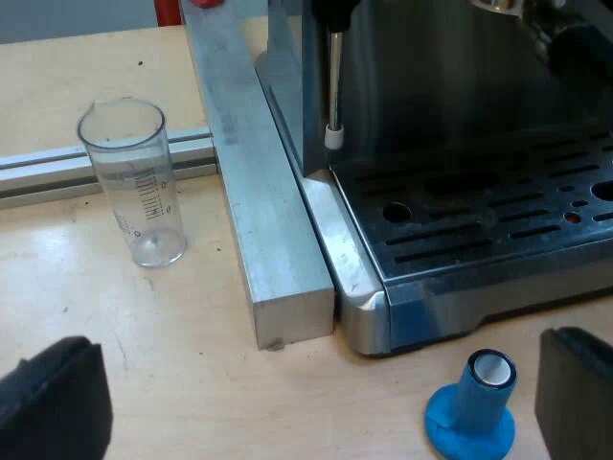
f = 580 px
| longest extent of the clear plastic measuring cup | 11.6 centimeters. |
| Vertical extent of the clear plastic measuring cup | 11.2 centimeters. |
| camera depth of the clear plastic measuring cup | 38.0 centimeters. |
